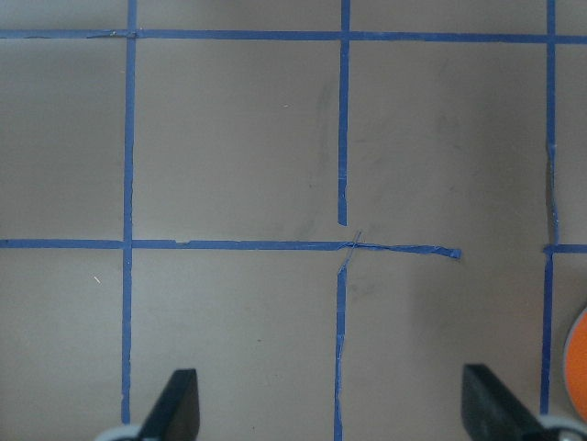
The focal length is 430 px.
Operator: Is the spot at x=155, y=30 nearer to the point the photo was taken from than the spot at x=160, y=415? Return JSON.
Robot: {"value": false}
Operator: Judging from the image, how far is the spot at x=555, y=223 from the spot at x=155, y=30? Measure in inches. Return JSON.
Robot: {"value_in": 19.9}
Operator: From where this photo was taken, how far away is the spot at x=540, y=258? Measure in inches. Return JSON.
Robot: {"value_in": 19.2}
